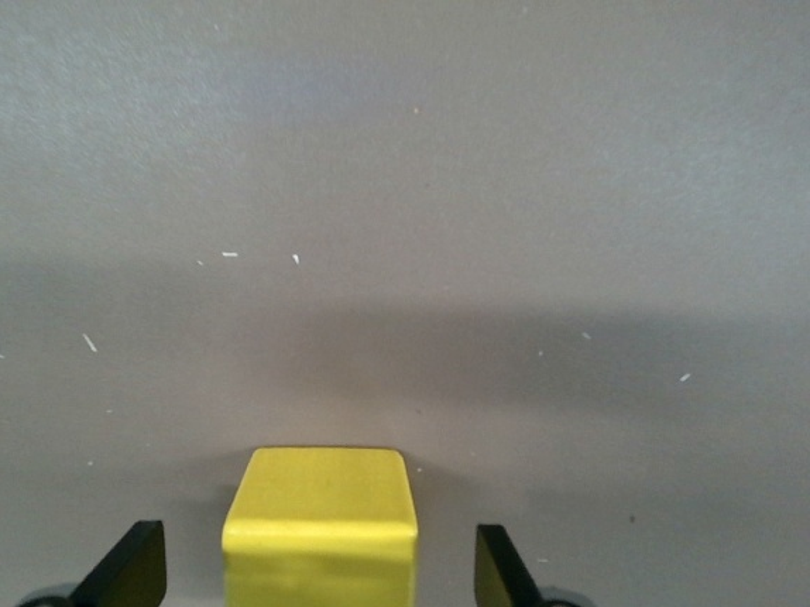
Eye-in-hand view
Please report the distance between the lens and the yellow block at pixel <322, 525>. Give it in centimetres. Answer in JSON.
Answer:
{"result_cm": 13.9}
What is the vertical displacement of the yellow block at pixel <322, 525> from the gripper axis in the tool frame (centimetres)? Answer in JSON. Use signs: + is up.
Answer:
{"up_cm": 1.5}
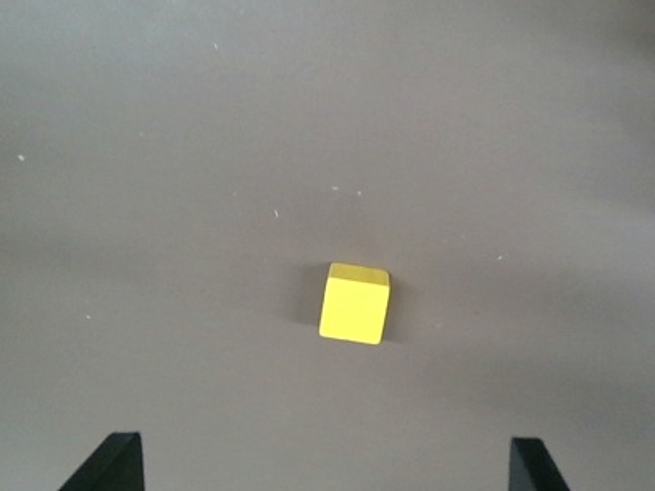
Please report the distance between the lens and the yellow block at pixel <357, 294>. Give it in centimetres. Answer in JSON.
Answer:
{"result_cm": 48.5}
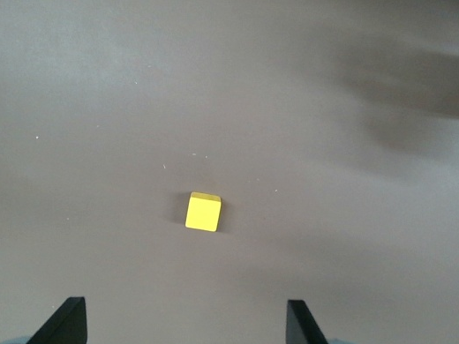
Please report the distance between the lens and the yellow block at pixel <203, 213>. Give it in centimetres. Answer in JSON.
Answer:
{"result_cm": 53.7}
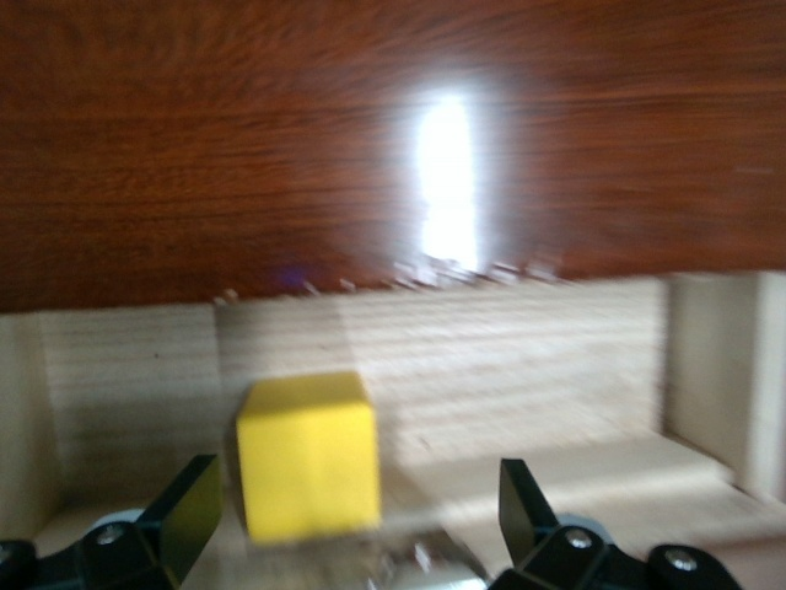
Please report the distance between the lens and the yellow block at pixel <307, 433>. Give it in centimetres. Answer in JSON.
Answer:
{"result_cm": 17.5}
